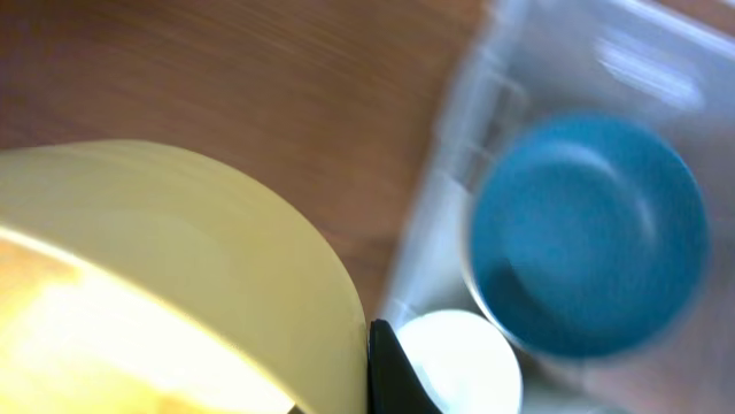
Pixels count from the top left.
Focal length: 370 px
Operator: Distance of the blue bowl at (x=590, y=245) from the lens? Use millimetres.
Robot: 348mm
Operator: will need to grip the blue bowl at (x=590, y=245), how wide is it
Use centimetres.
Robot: 19.1cm
